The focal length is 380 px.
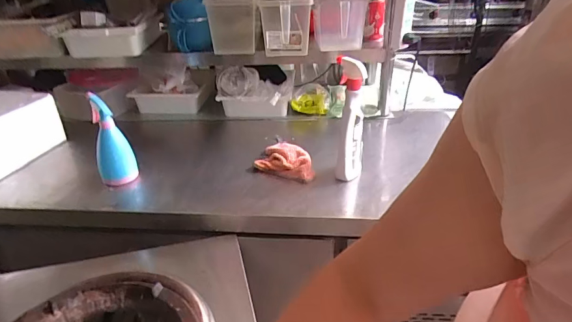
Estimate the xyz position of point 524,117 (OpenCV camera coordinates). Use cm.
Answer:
(8.8, -1.6, 14.2)

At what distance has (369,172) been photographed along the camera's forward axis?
3.018ft

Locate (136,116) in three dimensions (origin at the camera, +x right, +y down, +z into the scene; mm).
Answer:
(-469, -140, 1205)

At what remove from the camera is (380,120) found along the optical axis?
116.5cm

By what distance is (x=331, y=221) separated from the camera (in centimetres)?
77.3

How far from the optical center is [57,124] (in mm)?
1037

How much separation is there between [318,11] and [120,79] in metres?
0.69

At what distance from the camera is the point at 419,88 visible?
1422 millimetres

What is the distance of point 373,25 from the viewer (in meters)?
1.13

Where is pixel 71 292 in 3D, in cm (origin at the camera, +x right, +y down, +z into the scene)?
(-35.0, 21.4, 62.5)

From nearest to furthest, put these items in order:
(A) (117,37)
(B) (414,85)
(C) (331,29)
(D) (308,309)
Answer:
(D) (308,309) → (A) (117,37) → (C) (331,29) → (B) (414,85)

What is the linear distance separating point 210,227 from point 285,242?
161 millimetres

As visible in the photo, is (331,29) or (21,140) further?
(331,29)

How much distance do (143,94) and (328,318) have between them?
41.22 inches

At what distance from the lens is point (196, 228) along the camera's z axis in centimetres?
80.6

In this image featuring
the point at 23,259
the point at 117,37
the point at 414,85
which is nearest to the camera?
the point at 23,259

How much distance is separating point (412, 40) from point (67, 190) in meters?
0.98

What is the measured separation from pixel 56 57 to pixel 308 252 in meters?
0.89

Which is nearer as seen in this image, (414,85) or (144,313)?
(144,313)

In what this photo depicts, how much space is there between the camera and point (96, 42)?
104.0cm

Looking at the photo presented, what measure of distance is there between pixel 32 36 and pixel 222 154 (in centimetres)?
58.7

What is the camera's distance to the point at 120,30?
102.6 cm

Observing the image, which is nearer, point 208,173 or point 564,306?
point 564,306
